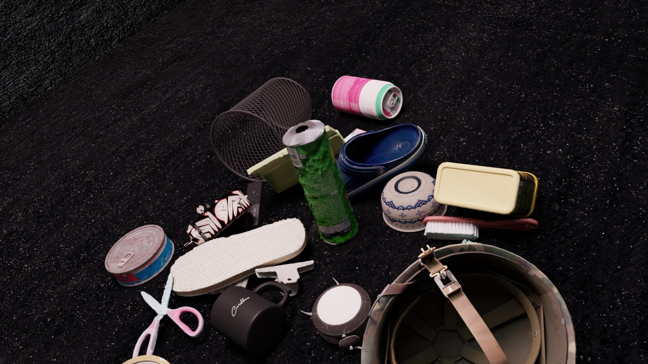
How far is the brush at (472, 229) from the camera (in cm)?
72.8
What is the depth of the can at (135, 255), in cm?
95.7
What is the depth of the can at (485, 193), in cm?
72.6
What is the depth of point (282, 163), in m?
0.91
